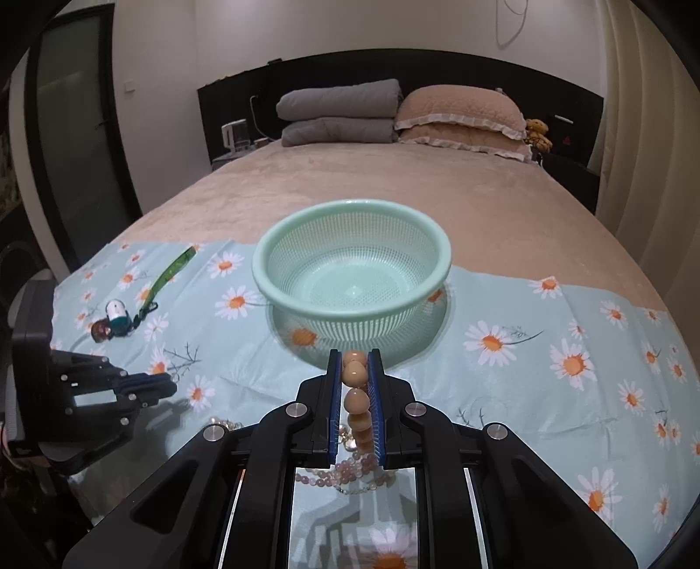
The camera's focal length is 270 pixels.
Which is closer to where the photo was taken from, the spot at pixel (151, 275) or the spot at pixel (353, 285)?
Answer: the spot at pixel (353, 285)
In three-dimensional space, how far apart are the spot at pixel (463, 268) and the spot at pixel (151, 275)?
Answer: 52.3 cm
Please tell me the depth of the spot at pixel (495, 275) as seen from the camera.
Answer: 33.5 cm
